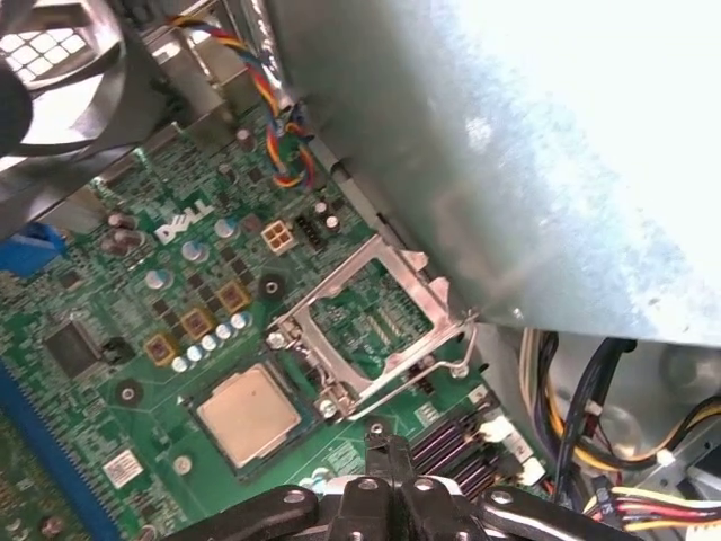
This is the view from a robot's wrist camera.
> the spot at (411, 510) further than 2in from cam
yes
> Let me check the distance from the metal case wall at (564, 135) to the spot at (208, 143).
6.4in
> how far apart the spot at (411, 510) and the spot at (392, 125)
3.7in
